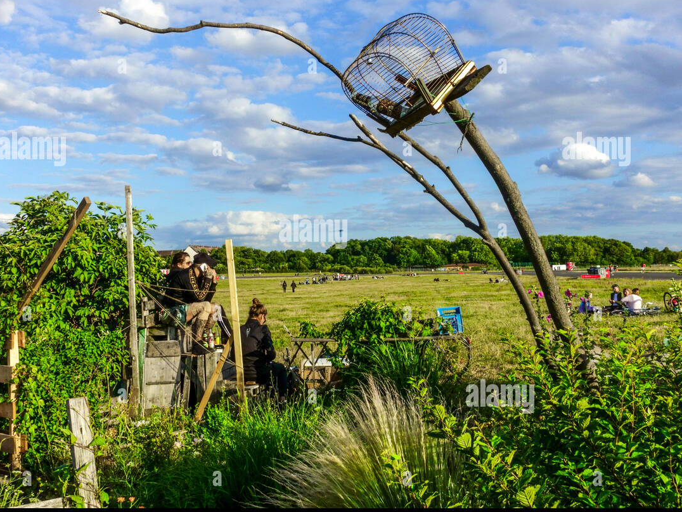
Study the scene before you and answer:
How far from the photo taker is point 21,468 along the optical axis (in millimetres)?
5581

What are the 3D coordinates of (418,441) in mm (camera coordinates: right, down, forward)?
(518, 1242, 3650)

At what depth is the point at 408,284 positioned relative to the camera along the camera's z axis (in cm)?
5742

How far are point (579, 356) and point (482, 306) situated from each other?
25.4 metres

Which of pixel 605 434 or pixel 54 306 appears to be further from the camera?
pixel 54 306

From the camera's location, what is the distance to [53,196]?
6953mm

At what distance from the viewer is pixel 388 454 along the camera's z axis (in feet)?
8.66

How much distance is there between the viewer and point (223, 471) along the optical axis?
4167 mm

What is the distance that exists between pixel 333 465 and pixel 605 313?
1806cm

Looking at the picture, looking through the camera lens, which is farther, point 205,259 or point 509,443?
point 205,259

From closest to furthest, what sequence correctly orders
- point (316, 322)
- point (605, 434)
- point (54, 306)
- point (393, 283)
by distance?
point (605, 434) → point (54, 306) → point (316, 322) → point (393, 283)

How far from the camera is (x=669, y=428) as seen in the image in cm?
235

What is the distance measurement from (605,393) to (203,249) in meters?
8.20

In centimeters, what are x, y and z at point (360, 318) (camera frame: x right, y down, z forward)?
(26, 83, 716)

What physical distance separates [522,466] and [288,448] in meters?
2.58

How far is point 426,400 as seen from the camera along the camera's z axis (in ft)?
8.61

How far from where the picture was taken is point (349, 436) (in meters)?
3.67

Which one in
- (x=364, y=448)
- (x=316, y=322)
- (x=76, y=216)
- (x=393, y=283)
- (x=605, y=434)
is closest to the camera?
(x=605, y=434)

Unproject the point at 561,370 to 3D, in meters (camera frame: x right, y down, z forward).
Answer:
(1.02, 0.53, 2.57)

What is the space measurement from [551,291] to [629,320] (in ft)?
40.0

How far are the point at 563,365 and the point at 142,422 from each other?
5030mm

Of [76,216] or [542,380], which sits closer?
[542,380]

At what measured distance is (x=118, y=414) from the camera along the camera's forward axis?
6091mm
